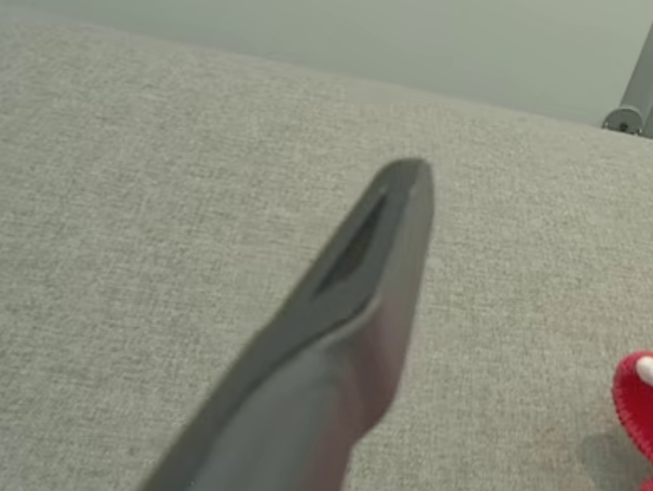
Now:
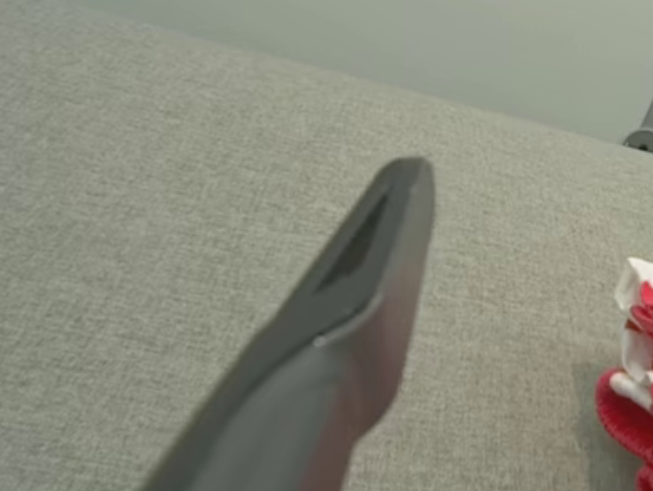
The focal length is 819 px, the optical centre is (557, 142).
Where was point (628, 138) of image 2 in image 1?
[606, 118]
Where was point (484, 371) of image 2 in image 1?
[453, 383]
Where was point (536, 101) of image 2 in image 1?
[511, 84]
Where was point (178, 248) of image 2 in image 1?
[115, 268]
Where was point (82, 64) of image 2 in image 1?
[13, 70]
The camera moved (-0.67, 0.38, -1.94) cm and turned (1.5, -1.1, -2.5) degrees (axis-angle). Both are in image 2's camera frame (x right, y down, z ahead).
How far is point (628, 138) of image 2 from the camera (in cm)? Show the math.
Same point in image 1: (606, 118)
Lens distortion: small
With the camera's turn undone = (606, 118) rotated by (-1.5, 1.1, 2.5) degrees = (622, 142)
Disparity in x = 622 - 628 = -6 px, too small to triangulate
Depth by eye ≈ 77.3 cm
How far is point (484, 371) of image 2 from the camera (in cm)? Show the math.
Same point in image 1: (453, 383)
Lens distortion: small
With the camera's turn undone = (453, 383) rotated by (-1.5, 1.1, 2.5) degrees = (457, 401)
Disparity in y = 401 - 371 = 30 px
Pixels from centre = 401 - 142 = 259 px
Depth = (focal length · move down - pixels from centre · move ahead) / disparity = (819 · 0.38 - 259 · (-1.94)) / 30 = (311.22 - (-502.46)) / 30 = 813.68 / 30 = 27.1 cm
